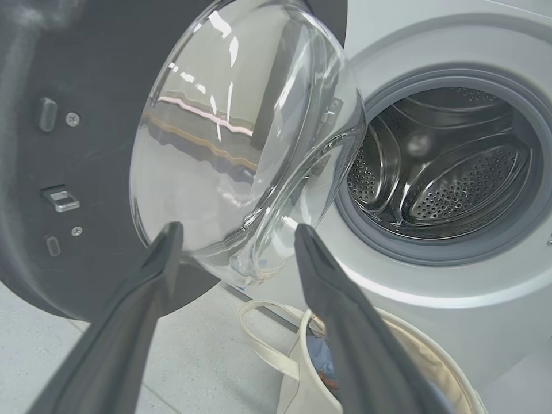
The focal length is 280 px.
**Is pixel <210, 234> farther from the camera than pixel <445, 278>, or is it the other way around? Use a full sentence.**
Depth comparison of pixel <210, 234> and pixel <445, 278>: the farther is pixel <445, 278>.

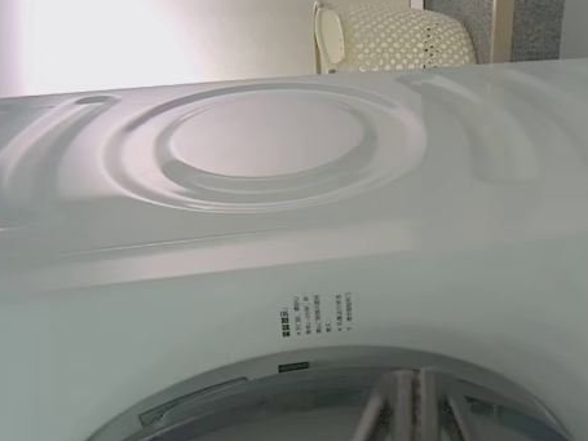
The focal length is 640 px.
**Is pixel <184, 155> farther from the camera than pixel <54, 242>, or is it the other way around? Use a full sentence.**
Depth comparison of pixel <184, 155> and pixel <54, 242>: the farther is pixel <184, 155>.

